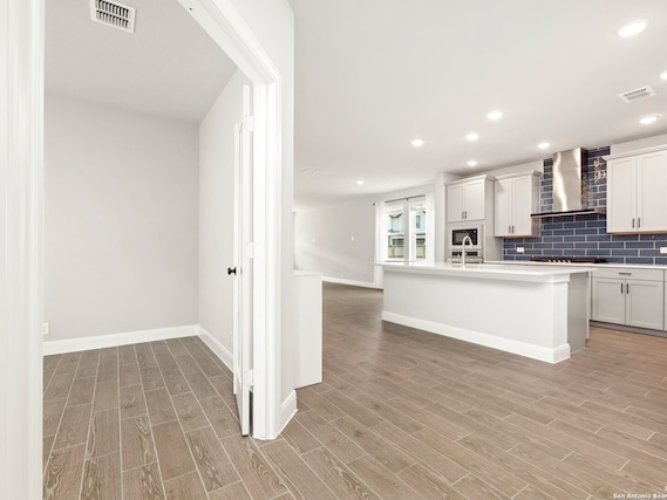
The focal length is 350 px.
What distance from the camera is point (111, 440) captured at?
1942 mm

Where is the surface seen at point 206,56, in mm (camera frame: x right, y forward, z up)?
(-1008, 2784, 1544)

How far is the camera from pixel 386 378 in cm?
285

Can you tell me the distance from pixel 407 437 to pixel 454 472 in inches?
13.5

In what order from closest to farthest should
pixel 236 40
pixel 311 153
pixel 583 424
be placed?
pixel 236 40 < pixel 583 424 < pixel 311 153

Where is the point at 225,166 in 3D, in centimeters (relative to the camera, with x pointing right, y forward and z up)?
(-100, 324, 77)

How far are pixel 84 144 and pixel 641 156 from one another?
264 inches

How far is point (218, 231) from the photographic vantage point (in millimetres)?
3415

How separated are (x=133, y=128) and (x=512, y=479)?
4480 millimetres

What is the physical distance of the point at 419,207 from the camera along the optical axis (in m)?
8.72

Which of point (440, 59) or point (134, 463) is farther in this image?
point (440, 59)

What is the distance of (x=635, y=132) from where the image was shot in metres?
4.56

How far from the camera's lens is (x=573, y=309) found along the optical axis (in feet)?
11.5

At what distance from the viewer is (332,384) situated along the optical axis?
2.72 metres

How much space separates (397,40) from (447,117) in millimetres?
1753

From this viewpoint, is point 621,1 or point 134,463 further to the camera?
point 621,1

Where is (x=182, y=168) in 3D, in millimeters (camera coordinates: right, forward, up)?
(-1776, 4111, 966)

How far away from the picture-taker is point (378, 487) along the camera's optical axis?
5.08 feet

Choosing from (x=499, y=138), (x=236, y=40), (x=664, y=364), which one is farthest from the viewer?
(x=499, y=138)

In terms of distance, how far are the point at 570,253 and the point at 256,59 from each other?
580 centimetres

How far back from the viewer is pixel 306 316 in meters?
2.63

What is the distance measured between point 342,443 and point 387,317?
127 inches

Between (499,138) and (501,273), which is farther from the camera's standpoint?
(499,138)
